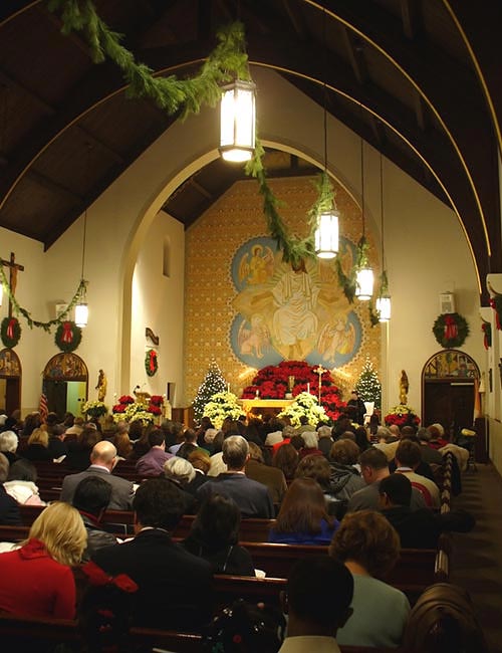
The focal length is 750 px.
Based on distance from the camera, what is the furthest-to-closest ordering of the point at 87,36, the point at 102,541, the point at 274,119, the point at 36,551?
the point at 274,119 > the point at 87,36 > the point at 102,541 > the point at 36,551

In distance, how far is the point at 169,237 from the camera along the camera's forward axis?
21953 mm

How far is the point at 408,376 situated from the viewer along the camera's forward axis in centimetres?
1747

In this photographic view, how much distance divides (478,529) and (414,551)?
14.6 feet

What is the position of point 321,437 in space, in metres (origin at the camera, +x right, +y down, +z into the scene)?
(0.87, 1.36, 9.16)

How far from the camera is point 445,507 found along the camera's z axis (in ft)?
16.9

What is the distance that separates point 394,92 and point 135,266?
8.68 metres

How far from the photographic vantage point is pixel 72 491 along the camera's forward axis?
17.0 feet

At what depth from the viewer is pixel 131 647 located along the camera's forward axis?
226 cm

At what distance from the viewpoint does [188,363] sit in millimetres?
22656

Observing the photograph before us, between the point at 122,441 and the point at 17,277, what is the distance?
10.2m

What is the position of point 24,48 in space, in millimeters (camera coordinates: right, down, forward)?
(-4270, -5235, 14070)

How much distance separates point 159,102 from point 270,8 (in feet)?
36.0

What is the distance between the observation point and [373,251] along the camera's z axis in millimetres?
20625

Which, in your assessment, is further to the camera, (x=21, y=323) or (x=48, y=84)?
(x=21, y=323)

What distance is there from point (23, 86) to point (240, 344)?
32.2 feet

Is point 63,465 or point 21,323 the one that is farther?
point 21,323

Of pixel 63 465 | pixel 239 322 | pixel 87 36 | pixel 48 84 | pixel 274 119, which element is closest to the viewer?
pixel 87 36

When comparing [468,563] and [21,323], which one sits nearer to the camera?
[468,563]

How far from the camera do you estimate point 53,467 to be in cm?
817

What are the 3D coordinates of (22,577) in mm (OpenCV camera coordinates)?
(-844, 925, 2756)

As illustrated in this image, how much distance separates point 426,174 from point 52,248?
378 inches

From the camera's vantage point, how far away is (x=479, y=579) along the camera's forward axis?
5.80 m
